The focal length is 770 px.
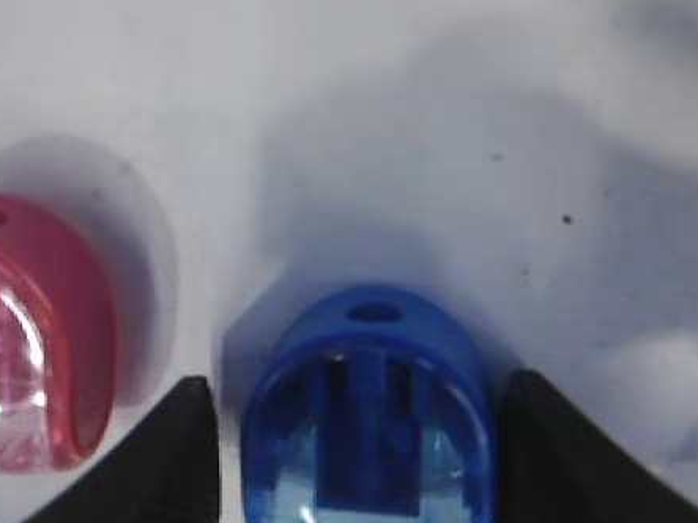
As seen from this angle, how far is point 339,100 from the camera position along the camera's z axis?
11.0 cm

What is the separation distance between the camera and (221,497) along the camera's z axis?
0.122 meters

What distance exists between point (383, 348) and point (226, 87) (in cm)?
4.4

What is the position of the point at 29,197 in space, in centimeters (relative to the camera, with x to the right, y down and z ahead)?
(-4.9, -1.0, 12.0)

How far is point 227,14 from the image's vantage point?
10.9 cm

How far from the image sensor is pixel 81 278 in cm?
11.5

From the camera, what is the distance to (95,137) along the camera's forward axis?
0.385 feet

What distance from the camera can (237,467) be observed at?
132 mm

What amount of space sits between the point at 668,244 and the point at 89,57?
0.088 meters

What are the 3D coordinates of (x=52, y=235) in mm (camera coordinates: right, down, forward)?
(-43, -4, 114)

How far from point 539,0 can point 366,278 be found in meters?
0.047

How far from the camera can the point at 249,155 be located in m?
0.115

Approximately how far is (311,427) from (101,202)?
4.8 cm

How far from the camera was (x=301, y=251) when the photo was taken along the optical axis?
0.388 feet

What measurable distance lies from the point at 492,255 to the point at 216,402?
2.02 inches

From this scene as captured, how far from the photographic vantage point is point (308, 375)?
0.346ft

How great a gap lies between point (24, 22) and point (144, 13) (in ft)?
0.060

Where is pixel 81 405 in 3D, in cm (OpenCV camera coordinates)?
(-3.9, 2.1, 11.6)
